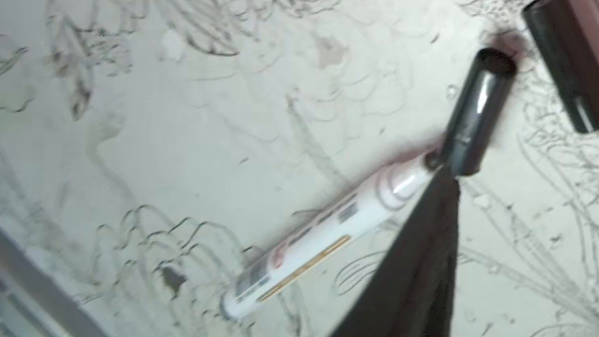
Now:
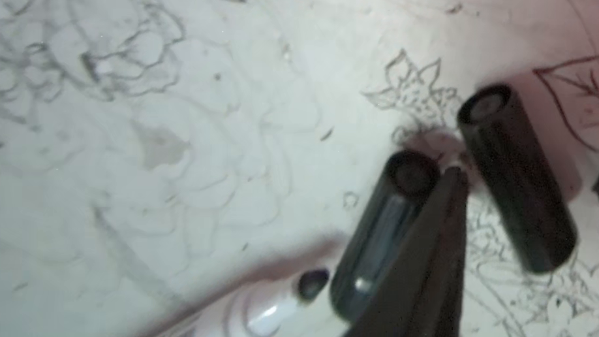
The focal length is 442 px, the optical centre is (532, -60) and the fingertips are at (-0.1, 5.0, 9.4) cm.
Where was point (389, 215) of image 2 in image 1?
[479, 87]
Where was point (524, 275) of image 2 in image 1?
[584, 158]
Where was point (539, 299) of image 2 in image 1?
[598, 182]
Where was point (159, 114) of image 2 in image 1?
[329, 27]
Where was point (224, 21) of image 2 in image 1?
out of view
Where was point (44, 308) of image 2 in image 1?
[257, 178]
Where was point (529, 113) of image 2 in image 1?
[577, 15]
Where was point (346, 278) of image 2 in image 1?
[449, 139]
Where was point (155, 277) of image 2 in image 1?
[325, 154]
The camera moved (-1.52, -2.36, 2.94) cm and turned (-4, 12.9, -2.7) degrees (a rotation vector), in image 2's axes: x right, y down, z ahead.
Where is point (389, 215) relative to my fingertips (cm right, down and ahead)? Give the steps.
Match in image 1: (479, 87)
Lens distortion: small
Without the rotation = (479, 87) rotated by (4, -12.9, 2.7) degrees = (369, 55)
Parallax in y = 55 - 215 = -160 px
Pixels from centre = 55 - (-60) = 115 px
Depth = (focal length * move down - pixels from centre * move ahead) / parallax = (442 * (-2.36) - 115 * 2.94) / (-160) = (-1043.12 - 338.1) / (-160) = -1381.22 / (-160) = 8.6 cm
Right of the camera ~ -2.8 cm
Down from the camera ~ 5.0 cm
From the fingertips = (right, down, depth) - fingertips = (-2.8, 5.0, 8.6) - (-0.1, 5.0, 9.4) = (-2.7, 0.0, -0.8) cm
Between the fingers? maybe
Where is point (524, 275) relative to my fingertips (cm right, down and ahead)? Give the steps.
Match in image 1: (584, 158)
Lens distortion: small
Without the rotation = (584, 158) rotated by (4, -12.9, 2.7) degrees = (475, 121)
Parallax in y = 121 - 275 = -154 px
Pixels from centre = 121 - (-60) = 181 px
Depth = (focal length * move down - pixels from centre * move ahead) / parallax = (442 * (-2.36) - 181 * 2.94) / (-154) = (-1043.12 - 532.14) / (-154) = -1575.26 / (-154) = 10.2 cm
Right of the camera ~ -0.2 cm
Down from the camera ~ 7.3 cm
From the fingertips = (right, down, depth) - fingertips = (-0.2, 7.3, 10.2) - (-0.1, 5.0, 9.4) = (-0.1, 2.3, 0.8) cm
Between the fingers? no
